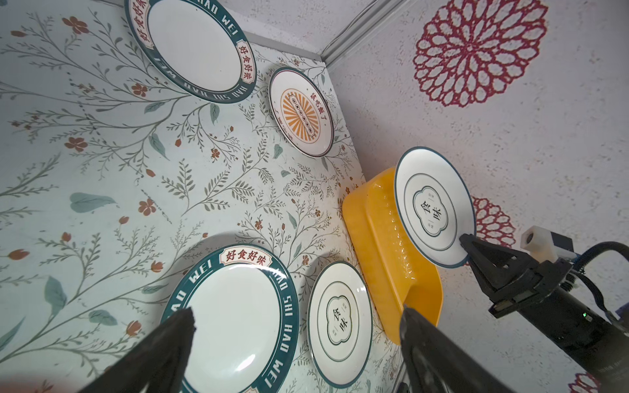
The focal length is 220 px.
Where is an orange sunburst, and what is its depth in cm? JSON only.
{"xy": [300, 113], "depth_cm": 45.3}
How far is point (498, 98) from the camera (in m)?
0.44
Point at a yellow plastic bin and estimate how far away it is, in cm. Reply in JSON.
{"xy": [403, 279], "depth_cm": 59.3}
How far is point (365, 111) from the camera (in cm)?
62.2
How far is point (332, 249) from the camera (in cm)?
43.2
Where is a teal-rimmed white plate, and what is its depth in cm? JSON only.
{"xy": [339, 305], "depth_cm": 40.4}
